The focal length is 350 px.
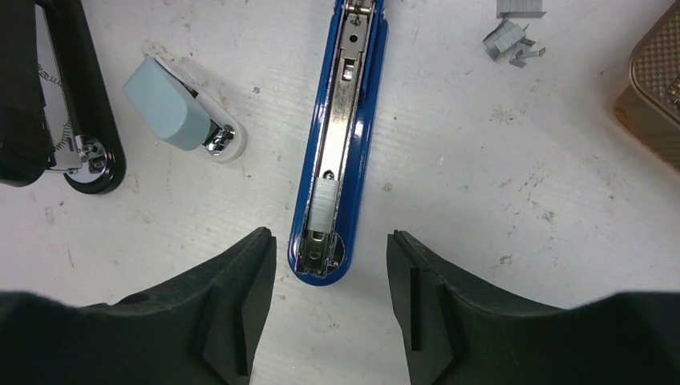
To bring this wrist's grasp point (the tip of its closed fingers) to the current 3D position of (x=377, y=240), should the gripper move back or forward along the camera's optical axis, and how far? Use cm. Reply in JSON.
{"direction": "forward", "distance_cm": 5.1}

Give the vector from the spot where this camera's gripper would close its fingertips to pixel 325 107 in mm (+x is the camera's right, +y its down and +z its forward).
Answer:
(-3, -60, 22)

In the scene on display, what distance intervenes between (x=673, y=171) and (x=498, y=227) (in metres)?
0.097

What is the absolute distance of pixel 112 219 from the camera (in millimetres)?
213

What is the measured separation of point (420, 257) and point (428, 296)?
0.021 m

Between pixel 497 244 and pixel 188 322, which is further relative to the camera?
pixel 497 244

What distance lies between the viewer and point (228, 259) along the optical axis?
10.3 cm

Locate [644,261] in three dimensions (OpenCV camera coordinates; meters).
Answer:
(0.168, 0.038, 0.189)

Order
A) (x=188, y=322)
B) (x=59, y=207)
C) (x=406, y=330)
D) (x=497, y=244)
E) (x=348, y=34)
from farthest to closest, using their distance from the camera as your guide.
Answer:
(x=59, y=207)
(x=497, y=244)
(x=348, y=34)
(x=406, y=330)
(x=188, y=322)

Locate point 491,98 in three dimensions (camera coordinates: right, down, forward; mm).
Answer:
(86, -52, 192)

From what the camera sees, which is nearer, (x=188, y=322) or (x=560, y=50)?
(x=188, y=322)

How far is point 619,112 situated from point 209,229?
9.14 inches

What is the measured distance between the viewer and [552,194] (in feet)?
0.627

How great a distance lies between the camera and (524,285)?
194 millimetres

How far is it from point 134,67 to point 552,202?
0.839 ft

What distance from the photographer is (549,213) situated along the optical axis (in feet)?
0.629

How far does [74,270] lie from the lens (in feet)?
0.711

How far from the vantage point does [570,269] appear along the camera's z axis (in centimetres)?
19.2

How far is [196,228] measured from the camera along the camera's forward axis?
0.686 feet

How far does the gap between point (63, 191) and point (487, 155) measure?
256 mm

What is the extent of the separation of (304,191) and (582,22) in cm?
17.8

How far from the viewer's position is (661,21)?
0.141 m

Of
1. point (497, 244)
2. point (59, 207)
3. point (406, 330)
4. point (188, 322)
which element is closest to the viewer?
point (188, 322)

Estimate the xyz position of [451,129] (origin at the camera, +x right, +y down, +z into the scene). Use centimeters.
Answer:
(6.4, -3.5, 19.4)

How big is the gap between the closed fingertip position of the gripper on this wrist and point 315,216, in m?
0.024

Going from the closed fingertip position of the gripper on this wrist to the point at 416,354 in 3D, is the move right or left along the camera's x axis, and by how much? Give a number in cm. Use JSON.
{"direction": "right", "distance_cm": 2.6}

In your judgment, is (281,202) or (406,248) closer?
(406,248)
